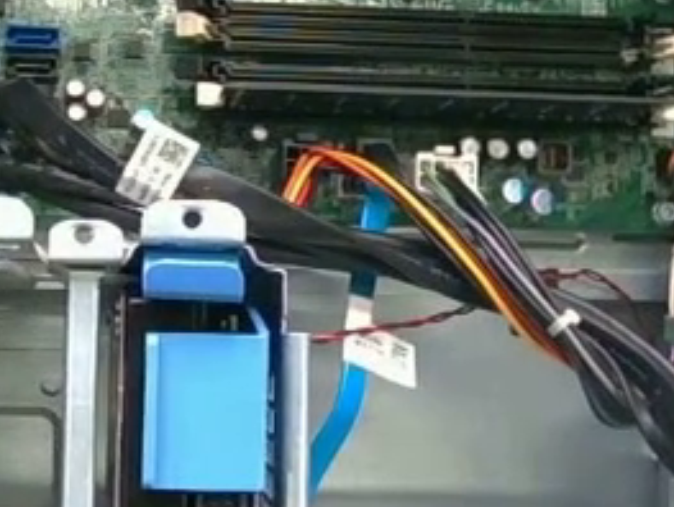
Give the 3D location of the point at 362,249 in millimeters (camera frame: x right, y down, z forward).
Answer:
(6, -1, 260)

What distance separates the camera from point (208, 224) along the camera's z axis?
6.63 inches

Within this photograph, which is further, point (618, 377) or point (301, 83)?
point (301, 83)

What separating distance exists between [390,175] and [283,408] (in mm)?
113

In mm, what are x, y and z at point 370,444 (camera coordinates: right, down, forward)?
(10, 62, 336)

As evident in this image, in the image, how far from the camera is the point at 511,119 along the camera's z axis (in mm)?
326

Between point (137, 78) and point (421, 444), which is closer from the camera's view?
point (137, 78)

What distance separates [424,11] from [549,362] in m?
0.123

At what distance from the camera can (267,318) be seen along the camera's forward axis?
0.181 metres

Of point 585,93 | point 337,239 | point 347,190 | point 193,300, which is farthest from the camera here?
point 585,93

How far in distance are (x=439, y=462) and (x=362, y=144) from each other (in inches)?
4.27

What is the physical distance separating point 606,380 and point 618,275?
8.3 cm

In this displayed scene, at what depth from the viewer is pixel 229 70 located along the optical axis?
0.300m

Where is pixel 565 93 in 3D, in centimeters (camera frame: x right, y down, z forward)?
(6.9, -4.9, 32.7)

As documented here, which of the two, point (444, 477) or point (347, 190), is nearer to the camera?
point (347, 190)

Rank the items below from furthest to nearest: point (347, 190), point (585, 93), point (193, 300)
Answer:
point (585, 93) > point (347, 190) > point (193, 300)

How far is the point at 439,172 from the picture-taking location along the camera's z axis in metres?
0.300

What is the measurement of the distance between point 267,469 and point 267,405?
1.2cm

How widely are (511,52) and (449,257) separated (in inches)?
3.39

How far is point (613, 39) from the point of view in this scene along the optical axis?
0.334 meters

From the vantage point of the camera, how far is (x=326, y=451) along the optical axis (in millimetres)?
262

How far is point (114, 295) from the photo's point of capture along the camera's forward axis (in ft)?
0.566

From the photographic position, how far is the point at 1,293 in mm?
304
